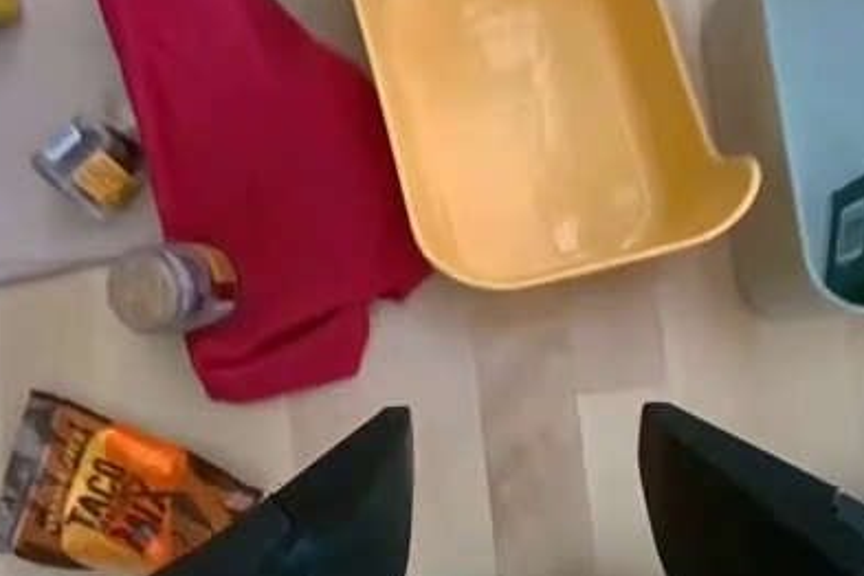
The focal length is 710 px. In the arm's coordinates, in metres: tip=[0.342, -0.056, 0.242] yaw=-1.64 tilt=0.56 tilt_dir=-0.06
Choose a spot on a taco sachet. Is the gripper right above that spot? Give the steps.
Taco sachet: at (117, 504)
Going straight down, the gripper lands at: (477, 452)
Gap right in the picture: about -0.168 m
Gap up in the picture: about -0.025 m
Picture right, in the arm's axes = (cos(yaw), sin(yaw)) = (cos(-1.64), sin(-1.64)) = (-0.069, -0.998)
Picture up, in the arm's axes = (-sin(yaw), cos(yaw)) = (0.998, -0.069)
Move = gap right * picture right + gap up * picture up = -0.168 * (-0.069, -0.998) + (-0.025) * (0.998, -0.069) = (-0.013, 0.169) m
Target = tip + move = (0.342, -0.056) + (-0.013, 0.169) = (0.329, 0.113) m
Distance to move = sqrt((-0.013)^2 + 0.169^2) = 0.169 m
Lined up (within 0.02 m)? 0.169 >= 0.02, so no
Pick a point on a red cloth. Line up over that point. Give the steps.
Red cloth: at (249, 144)
Going straight down, the gripper lands at: (477, 452)
Gap right in the picture: about -0.105 m
Gap up in the picture: about 0.137 m
Picture right, in the arm's axes = (cos(yaw), sin(yaw)) = (cos(-1.64), sin(-1.64)) = (-0.069, -0.998)
Picture up, in the arm's axes = (-sin(yaw), cos(yaw)) = (0.998, -0.069)
Move = gap right * picture right + gap up * picture up = -0.105 * (-0.069, -0.998) + 0.137 * (0.998, -0.069) = (0.144, 0.095) m
Target = tip + move = (0.342, -0.056) + (0.144, 0.095) = (0.486, 0.039) m
Distance to move = sqrt(0.144^2 + 0.095^2) = 0.173 m
Lined up already (within 0.02 m)? 0.173 >= 0.02, so no
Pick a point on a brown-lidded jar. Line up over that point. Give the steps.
Brown-lidded jar: at (174, 289)
Going straight down, the gripper lands at: (477, 452)
Gap right in the picture: about -0.128 m
Gap up in the picture: about 0.065 m
Picture right, in the arm's axes = (cos(yaw), sin(yaw)) = (cos(-1.64), sin(-1.64)) = (-0.069, -0.998)
Picture up, in the arm's axes = (-sin(yaw), cos(yaw)) = (0.998, -0.069)
Move = gap right * picture right + gap up * picture up = -0.128 * (-0.069, -0.998) + 0.065 * (0.998, -0.069) = (0.074, 0.123) m
Target = tip + move = (0.342, -0.056) + (0.074, 0.123) = (0.416, 0.067) m
Distance to move = sqrt(0.074^2 + 0.123^2) = 0.144 m
Lined up already (within 0.02 m)? 0.144 >= 0.02, so no
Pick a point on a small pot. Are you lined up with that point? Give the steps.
Small pot: at (91, 159)
Going straight down, the gripper lands at: (477, 452)
Gap right in the picture: about -0.178 m
Gap up in the picture: about 0.130 m
Picture right, in the arm's axes = (cos(yaw), sin(yaw)) = (cos(-1.64), sin(-1.64)) = (-0.069, -0.998)
Picture up, in the arm's axes = (-sin(yaw), cos(yaw)) = (0.998, -0.069)
Move = gap right * picture right + gap up * picture up = -0.178 * (-0.069, -0.998) + 0.130 * (0.998, -0.069) = (0.142, 0.169) m
Target = tip + move = (0.342, -0.056) + (0.142, 0.169) = (0.484, 0.113) m
Distance to move = sqrt(0.142^2 + 0.169^2) = 0.221 m
Lined up (within 0.02 m)? 0.221 >= 0.02, so no
